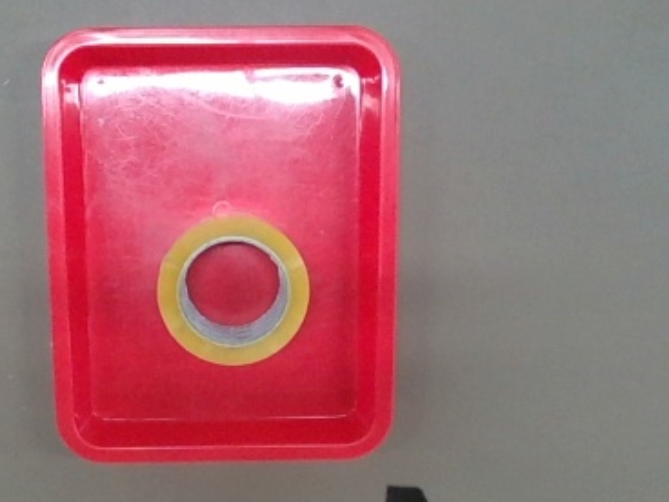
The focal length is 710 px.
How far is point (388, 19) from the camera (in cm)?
53.8
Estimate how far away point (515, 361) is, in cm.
57.4
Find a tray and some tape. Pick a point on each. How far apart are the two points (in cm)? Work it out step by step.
Tray: at (191, 137), depth ≈ 54.8 cm
Tape: at (233, 291), depth ≈ 56.4 cm
Difference in the image plane ≈ 12.5 cm
Depth difference = 56.4 - 54.8 = 1.6 cm
Distance = √(difference in the image plane² + depth difference²) = √(12.5² + 1.6²) = 12.6 cm
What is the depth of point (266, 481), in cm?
58.6
